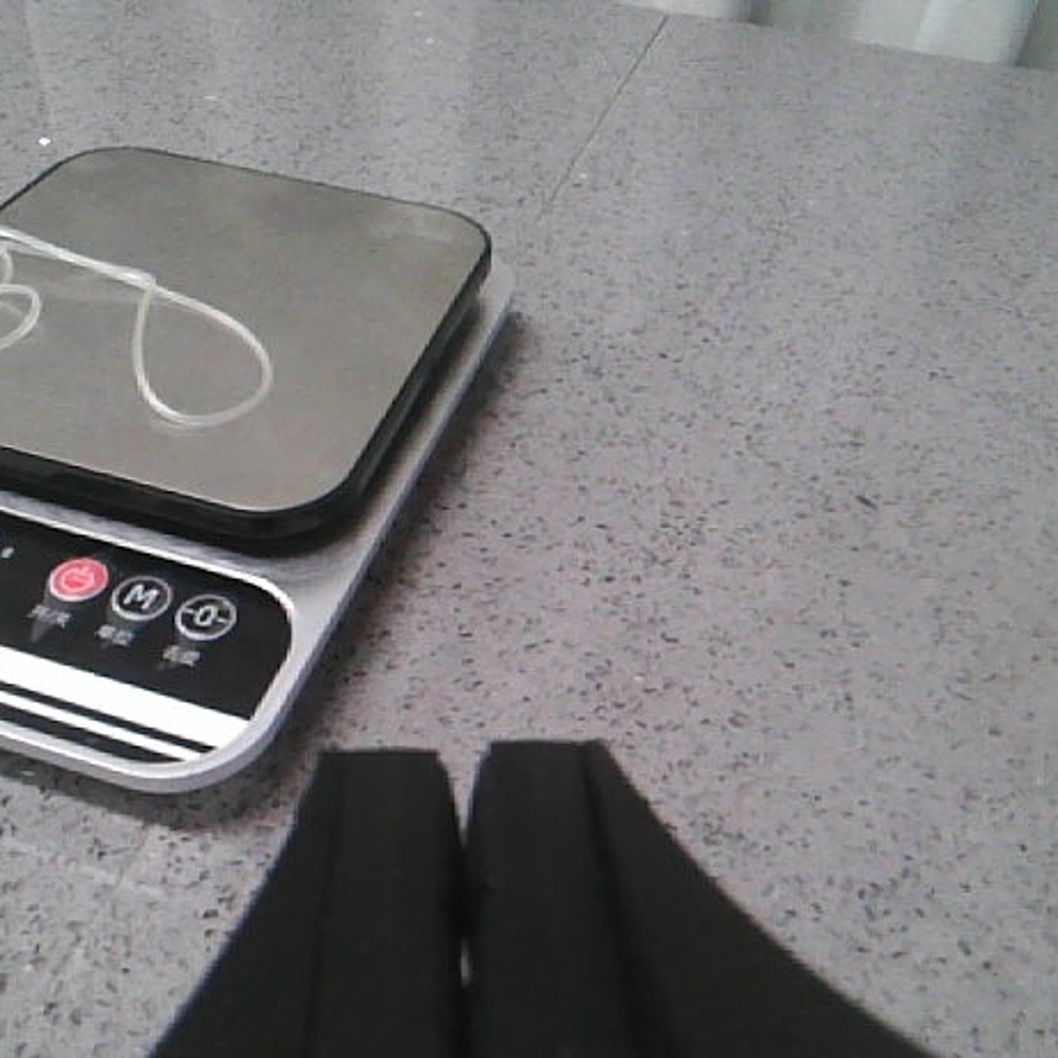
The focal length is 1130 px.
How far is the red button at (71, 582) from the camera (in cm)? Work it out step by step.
Real span ≈ 1.2 cm
Edges: (50, 593), (104, 567)
Apparent span = √((104 − 50)² + (593 − 567)²) = 60 px
Distance = focal length × real span / apparent span = 1130 × 1.2 / 60 = 22.6 cm
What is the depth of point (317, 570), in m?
0.24
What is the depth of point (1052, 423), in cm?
33.6
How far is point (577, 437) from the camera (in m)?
0.32
